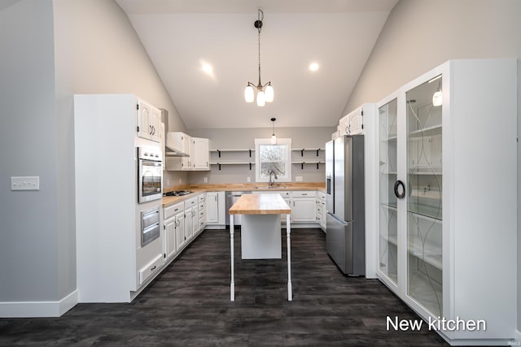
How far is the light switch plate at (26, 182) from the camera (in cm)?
216.2
